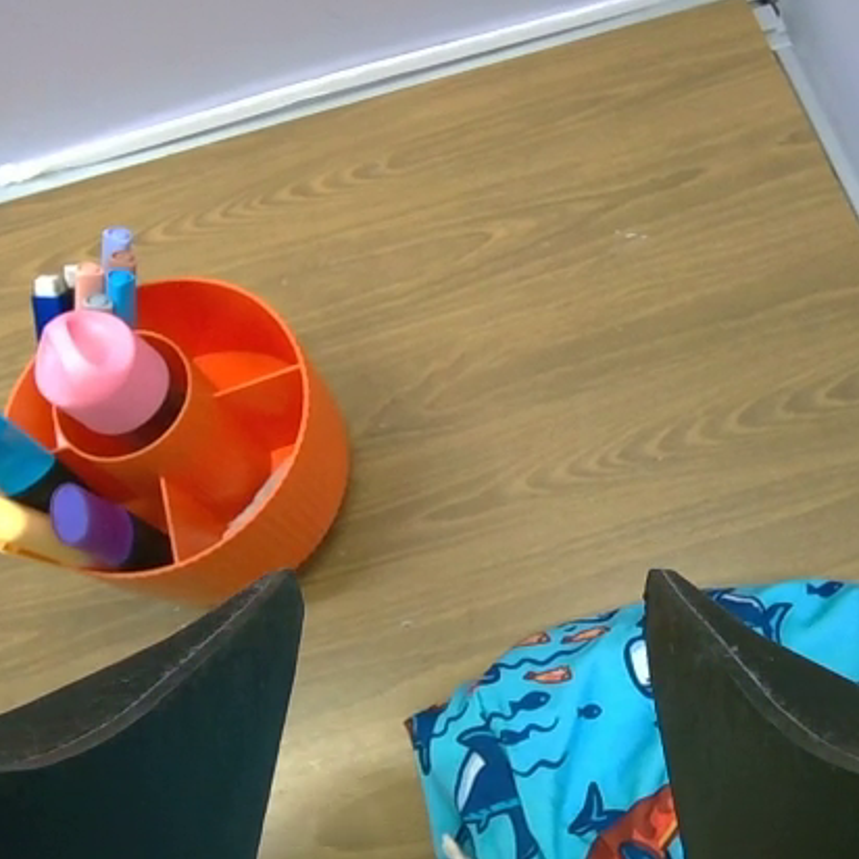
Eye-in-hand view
(1) Tell me the sideways offset of the orange pot at (x=292, y=476) relative to the end effector. Report lengths in cm.
Solution: left: 8.5 cm
(2) what's the forward distance to the orange pot at (x=292, y=476) from the fingertips along the gripper's axis
Report lengths in cm.
Solution: roughly 15.5 cm
